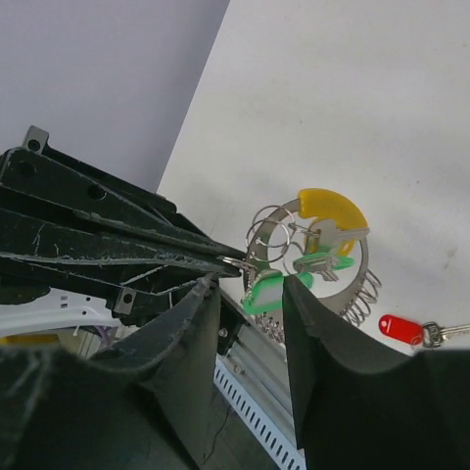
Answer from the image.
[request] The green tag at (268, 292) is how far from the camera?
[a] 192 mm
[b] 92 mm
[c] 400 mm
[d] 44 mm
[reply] [a] 192 mm
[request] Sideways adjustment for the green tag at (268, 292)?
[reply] right by 8 mm
